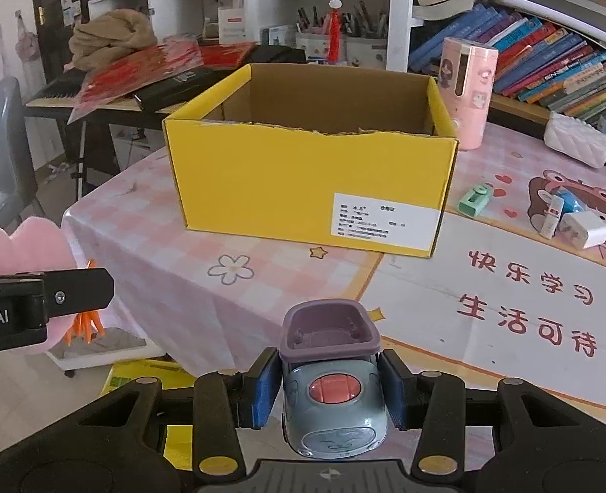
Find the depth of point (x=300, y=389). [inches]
4.4in from the camera.

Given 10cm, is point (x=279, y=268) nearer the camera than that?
no

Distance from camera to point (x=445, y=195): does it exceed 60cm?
no

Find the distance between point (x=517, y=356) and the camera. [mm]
236mm from the camera.

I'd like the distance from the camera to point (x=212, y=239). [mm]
Close to 346mm.

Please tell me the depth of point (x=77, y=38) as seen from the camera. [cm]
Roughly 89.7cm from the viewpoint.

